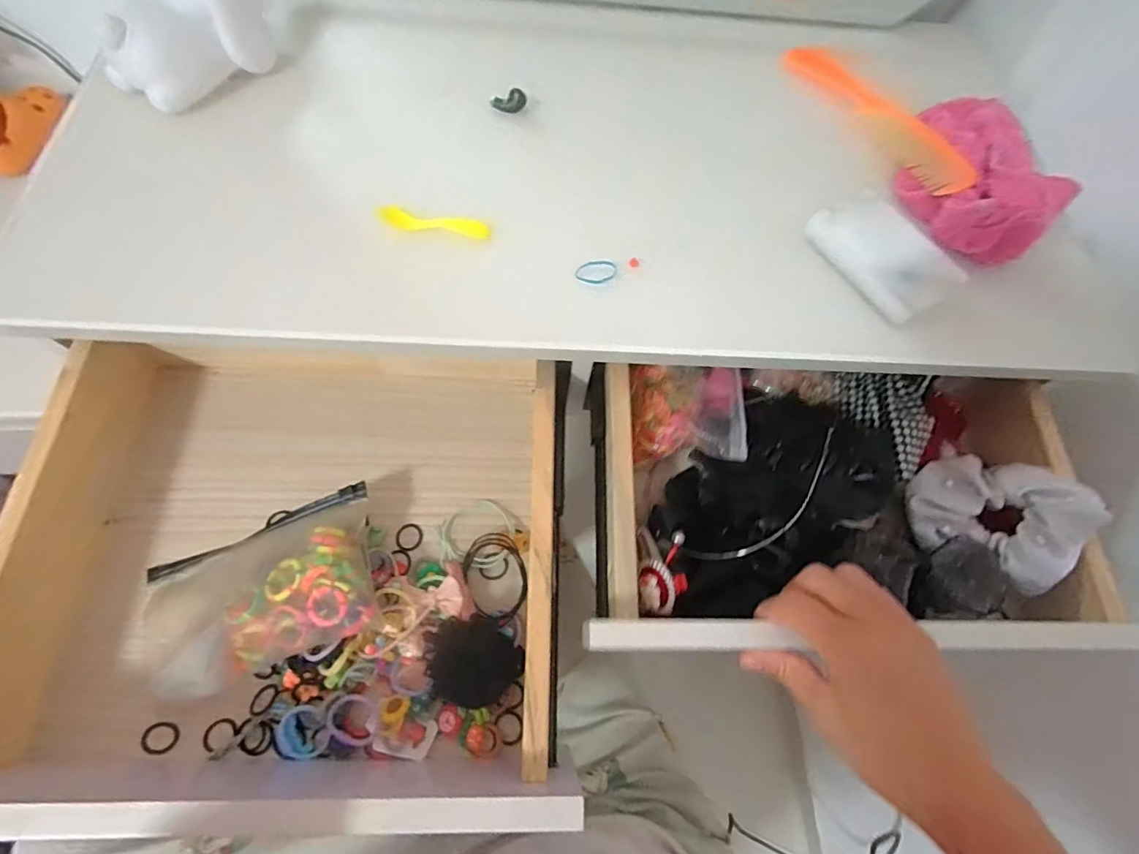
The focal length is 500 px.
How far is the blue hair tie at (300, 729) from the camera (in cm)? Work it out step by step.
Endpoints: (301, 704), (300, 760)
Physical size ~ 3.7 cm
Size in pixels = sqrt((301 - 300)**2 + (760 - 704)**2) = 56 px
Distance from the camera = focal length * physical size / size in pixels = 500 * 3.7 / 56 = 33.0 cm
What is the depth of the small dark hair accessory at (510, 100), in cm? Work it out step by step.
Endpoints: (490, 101), (527, 101)
Physical size ~ 3.0 cm
Size in pixels = 527 - 490 = 37 px
Distance from the camera = focal length * physical size / size in pixels = 500 * 3.0 / 37 = 40.5 cm
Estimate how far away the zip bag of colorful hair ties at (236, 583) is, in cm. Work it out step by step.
Endpoints: (125, 655), (367, 552)
Physical size ~ 18.3 cm
Size in pixels = sqrt((367 - 125)**2 + (655 - 552)**2) = 263 px
Distance from the camera = focal length * physical size / size in pixels = 500 * 18.3 / 263 = 34.8 cm
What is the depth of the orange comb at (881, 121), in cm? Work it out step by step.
Endpoints: (794, 47), (966, 188)
Physical size ~ 18.9 cm
Size in pixels = sqrt((966 - 794)**2 + (188 - 47)**2) = 222 px
Distance from the camera = focal length * physical size / size in pixels = 500 * 18.9 / 222 = 42.6 cm
